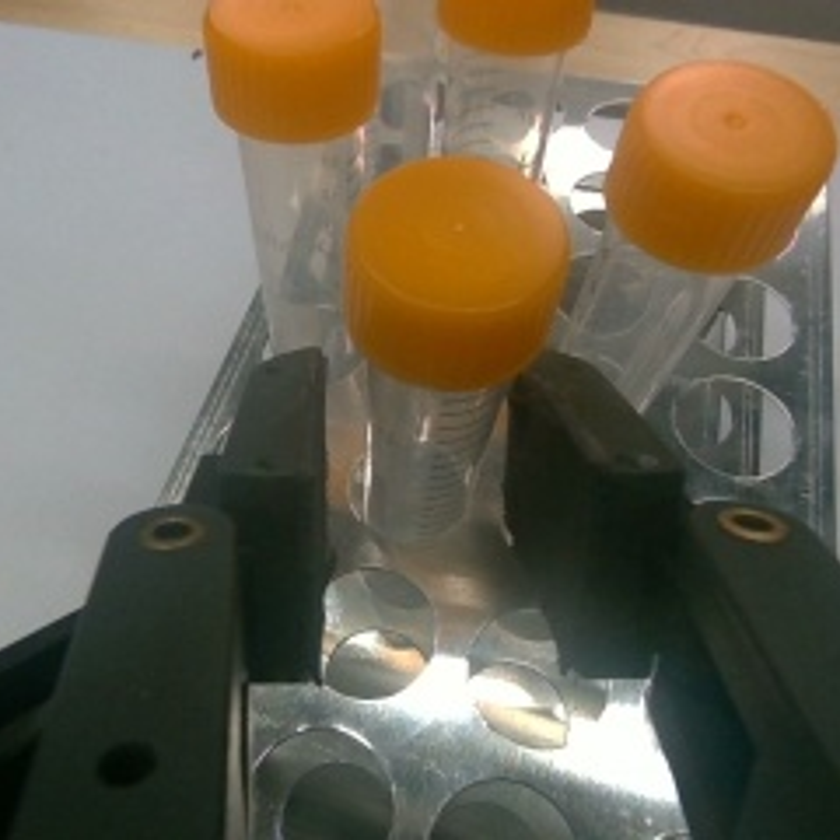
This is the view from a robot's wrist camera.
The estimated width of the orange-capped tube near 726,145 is 2 cm.
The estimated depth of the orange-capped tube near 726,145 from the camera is 7 cm.
